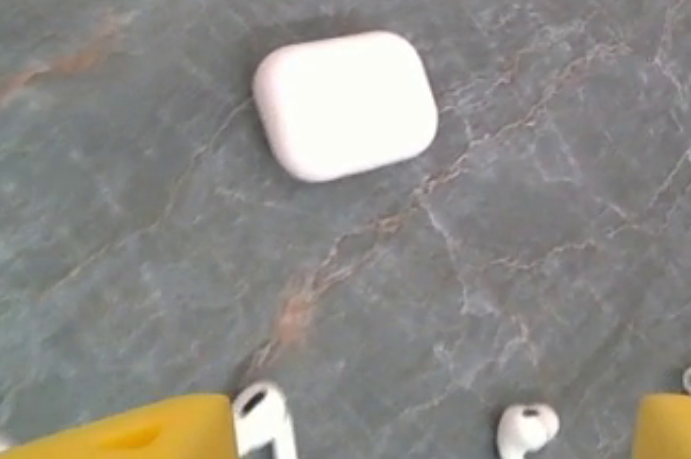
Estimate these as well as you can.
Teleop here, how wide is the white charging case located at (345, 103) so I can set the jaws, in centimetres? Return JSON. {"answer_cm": 5.8}
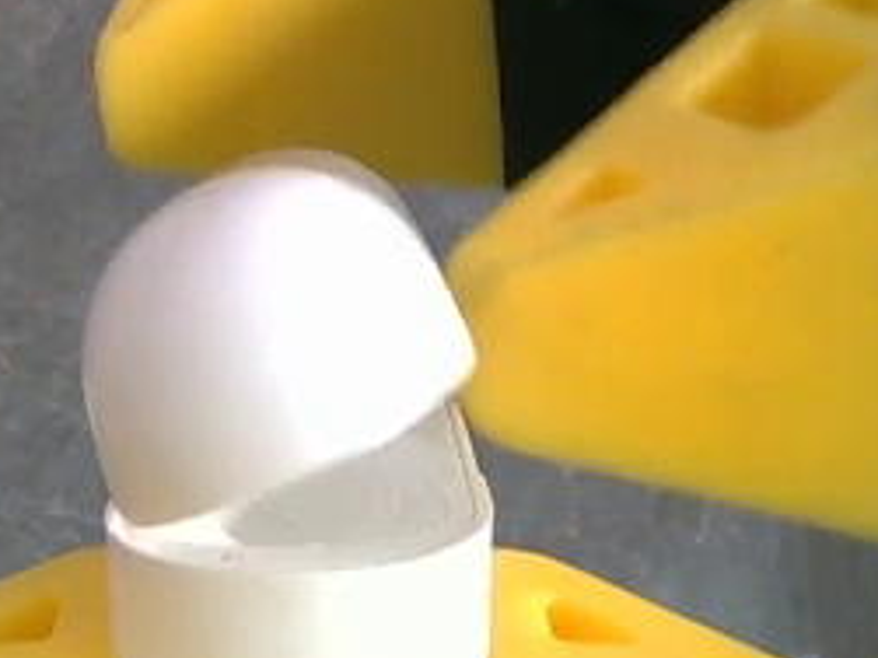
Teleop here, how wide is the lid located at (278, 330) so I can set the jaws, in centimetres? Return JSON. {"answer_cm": 2.0}
